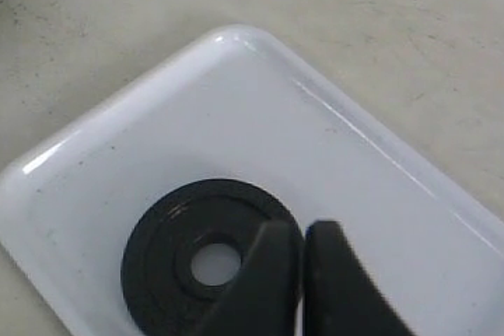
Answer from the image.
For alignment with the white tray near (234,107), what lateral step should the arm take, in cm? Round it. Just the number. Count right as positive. -4
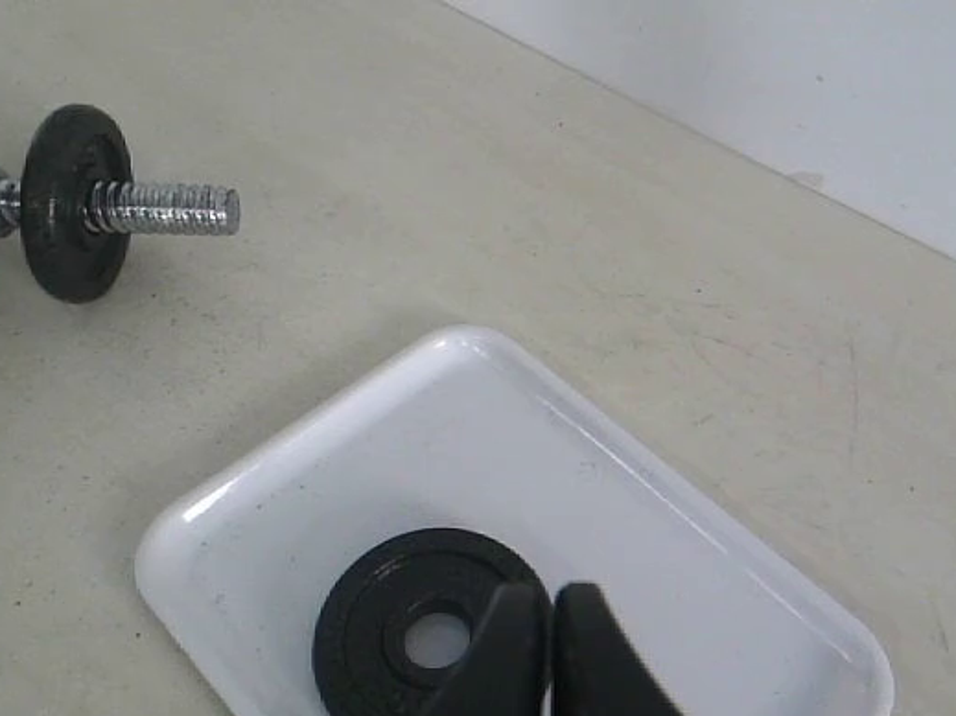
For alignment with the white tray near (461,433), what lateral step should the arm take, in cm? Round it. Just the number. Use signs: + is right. -4
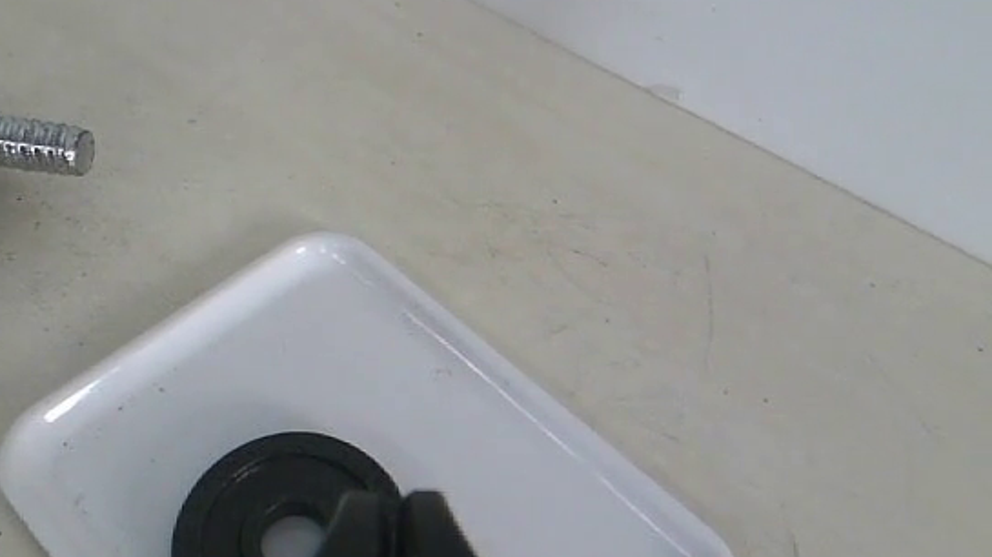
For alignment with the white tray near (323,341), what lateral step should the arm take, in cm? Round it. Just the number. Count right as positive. -4
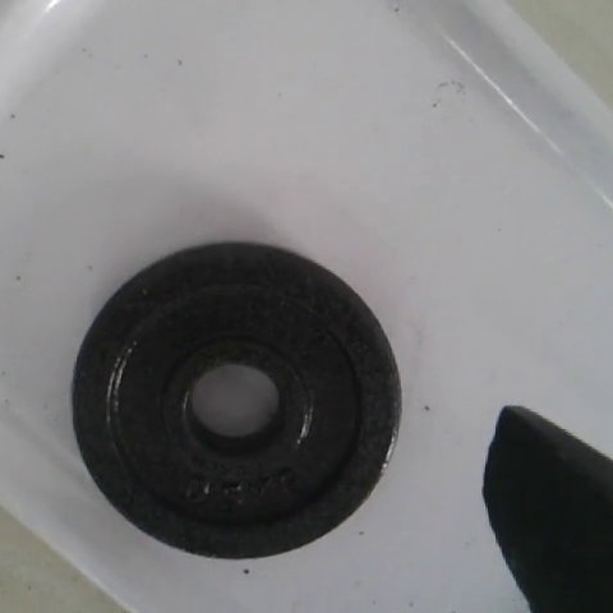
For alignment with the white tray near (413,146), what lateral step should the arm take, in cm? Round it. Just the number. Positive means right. 5
